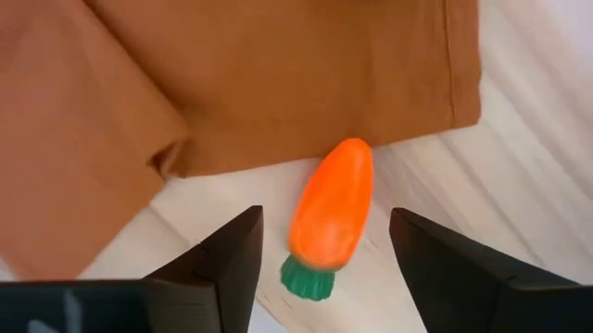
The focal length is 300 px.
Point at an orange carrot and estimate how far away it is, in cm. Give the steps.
Position in the image: (331, 215)
Opposite edges: (298, 296), (362, 140)
Size in pixels = √((362 - 298)² + (296 - 140)²) = 169 px
True size ≈ 9.1 cm
Distance = focal length · true size / size in pixels = 300 · 9.1 / 169 = 16.2 cm
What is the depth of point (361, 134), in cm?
16.6
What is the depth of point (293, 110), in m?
0.165
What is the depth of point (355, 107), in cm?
16.1
